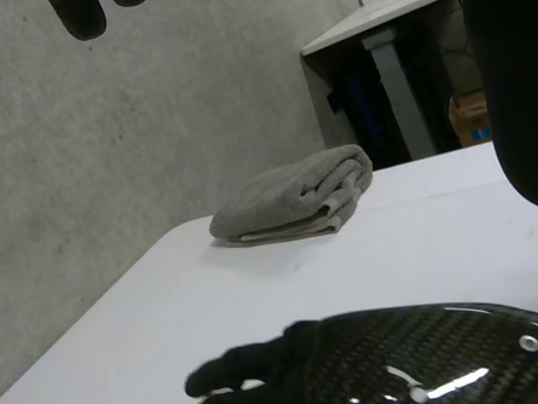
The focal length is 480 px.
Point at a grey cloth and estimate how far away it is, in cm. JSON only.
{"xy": [308, 197], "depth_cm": 61.6}
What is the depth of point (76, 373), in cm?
58.3
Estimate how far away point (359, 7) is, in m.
2.59
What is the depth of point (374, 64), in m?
1.91
